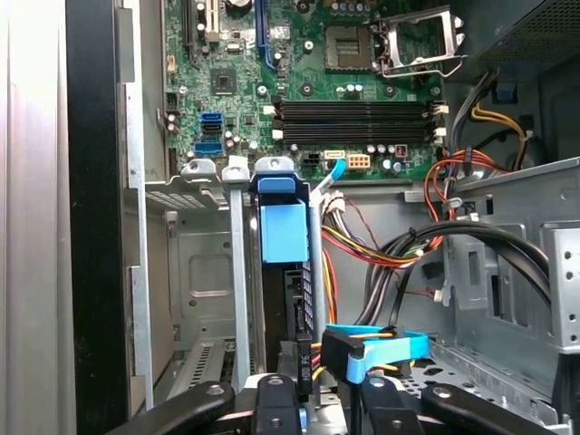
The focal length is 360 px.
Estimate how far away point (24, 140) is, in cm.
30.4
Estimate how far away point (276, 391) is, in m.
0.107
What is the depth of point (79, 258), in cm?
13.7
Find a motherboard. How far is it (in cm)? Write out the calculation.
Pixel: (273, 77)
Edges: (166, 90), (440, 90)
Size in pixels = 440 − 166 = 274 px
Real size ≈ 24.4 cm
Distance from the camera = focal length × real size / size in pixels = 360 × 24.4 / 274 = 32.1 cm
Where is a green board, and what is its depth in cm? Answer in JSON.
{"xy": [194, 77], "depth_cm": 30.3}
